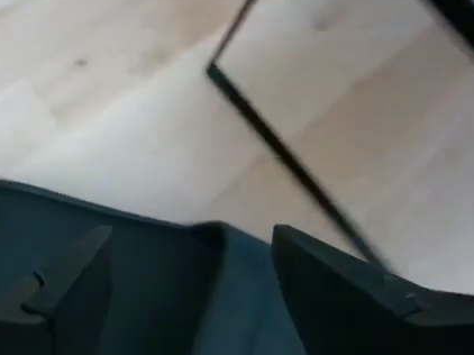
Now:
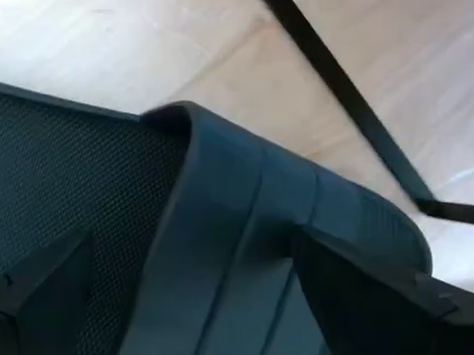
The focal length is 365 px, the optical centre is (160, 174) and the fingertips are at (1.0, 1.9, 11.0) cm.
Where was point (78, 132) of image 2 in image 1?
[148, 238]
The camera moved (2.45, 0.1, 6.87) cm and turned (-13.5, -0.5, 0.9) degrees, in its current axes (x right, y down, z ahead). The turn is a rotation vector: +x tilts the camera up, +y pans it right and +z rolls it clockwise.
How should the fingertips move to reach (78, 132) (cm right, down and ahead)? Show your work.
Same point in image 1: (148, 238)
Lens distortion: small
With the camera's turn undone = (148, 238) rotated by (13.5, 0.5, -0.9) degrees = (152, 151)
Shift in x = 152 - 78 = 74 px
Pixels from centre = 152 - 160 = -8 px
Depth = (focal length · move right - pixels from centre · move ahead) / shift = (365 · 2.45 - (-8) · 6.87) / 74 = (894.25 - (-54.96)) / 74 = 949.21 / 74 = 12.8 cm
Right of the camera = (x - centre x) · depth / focal length = (78 - 160) · 12.8 / 365 = -2.9 cm
Down from the camera = (y - centre y) · depth / focal length = (132 - 174) · 12.8 / 365 = -1.5 cm
From the fingertips = (right, down, depth) - fingertips = (-2.9, -1.5, 12.8) - (1.0, 1.9, 11.0) = (-3.9, -3.4, 1.8) cm
Between the fingers? no
